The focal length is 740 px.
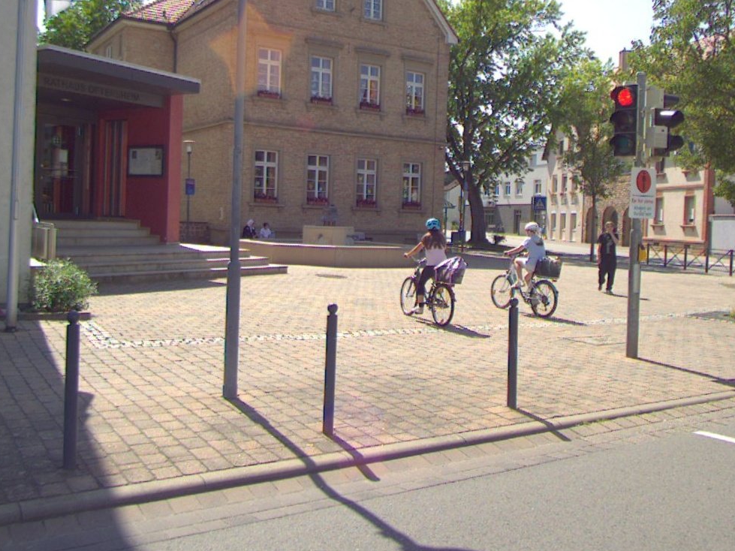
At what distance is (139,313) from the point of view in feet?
31.4

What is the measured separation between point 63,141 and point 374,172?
1631 centimetres

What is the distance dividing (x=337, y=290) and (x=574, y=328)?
446 centimetres

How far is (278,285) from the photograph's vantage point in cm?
1383

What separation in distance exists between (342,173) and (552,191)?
4091cm

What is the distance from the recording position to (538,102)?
123 feet

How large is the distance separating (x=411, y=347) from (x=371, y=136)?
83.6ft

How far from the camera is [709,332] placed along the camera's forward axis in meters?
11.0

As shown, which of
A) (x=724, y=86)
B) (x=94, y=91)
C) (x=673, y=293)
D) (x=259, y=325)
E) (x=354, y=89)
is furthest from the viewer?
(x=354, y=89)

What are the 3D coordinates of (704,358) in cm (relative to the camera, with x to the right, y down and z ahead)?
(390, 91, 887)

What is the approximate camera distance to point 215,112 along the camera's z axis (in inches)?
1185

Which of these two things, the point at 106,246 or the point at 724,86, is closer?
the point at 724,86

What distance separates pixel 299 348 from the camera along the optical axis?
8299 millimetres

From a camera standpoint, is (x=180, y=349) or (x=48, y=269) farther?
(x=48, y=269)

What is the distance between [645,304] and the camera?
1453cm

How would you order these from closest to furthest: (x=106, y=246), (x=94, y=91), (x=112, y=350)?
(x=112, y=350) < (x=106, y=246) < (x=94, y=91)

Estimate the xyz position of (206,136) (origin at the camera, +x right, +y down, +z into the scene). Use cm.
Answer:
(-690, -569, 3095)

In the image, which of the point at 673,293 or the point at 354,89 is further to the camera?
the point at 354,89

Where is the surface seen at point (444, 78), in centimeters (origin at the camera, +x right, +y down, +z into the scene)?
(412, -1029, 3987)

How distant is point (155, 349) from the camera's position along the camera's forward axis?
770 centimetres

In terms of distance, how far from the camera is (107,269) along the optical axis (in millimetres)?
13158

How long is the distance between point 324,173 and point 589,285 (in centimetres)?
1649

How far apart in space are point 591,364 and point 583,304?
6.02 meters
